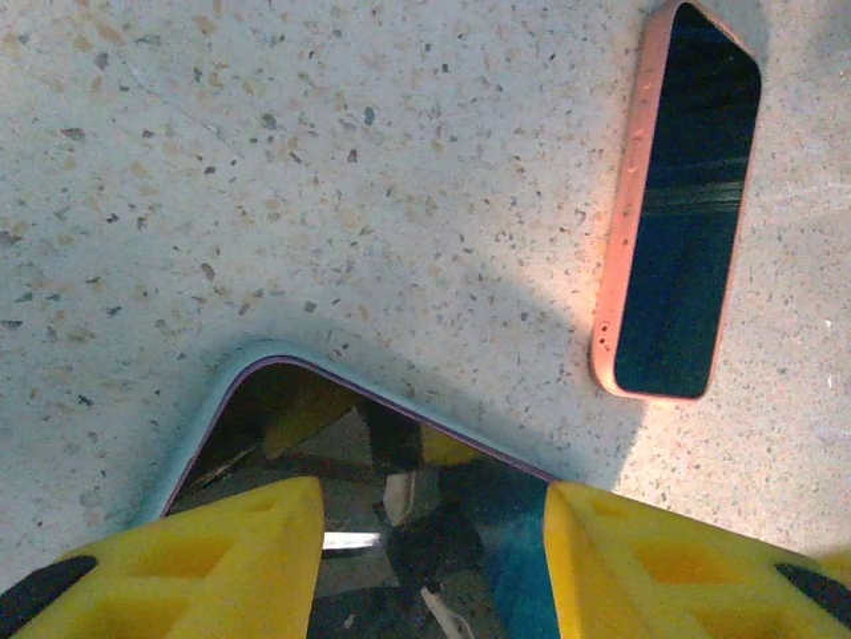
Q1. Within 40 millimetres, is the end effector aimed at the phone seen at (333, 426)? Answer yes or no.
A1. Yes.

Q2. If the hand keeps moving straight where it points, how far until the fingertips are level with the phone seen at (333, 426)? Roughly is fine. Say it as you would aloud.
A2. Thirty-one millimetres.

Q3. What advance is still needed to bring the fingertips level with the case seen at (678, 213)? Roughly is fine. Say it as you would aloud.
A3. One hundred twenty-nine millimetres.

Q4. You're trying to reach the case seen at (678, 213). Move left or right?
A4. Right.

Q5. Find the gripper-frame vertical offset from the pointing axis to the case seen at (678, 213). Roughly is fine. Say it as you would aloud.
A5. Nineteen millimetres up.

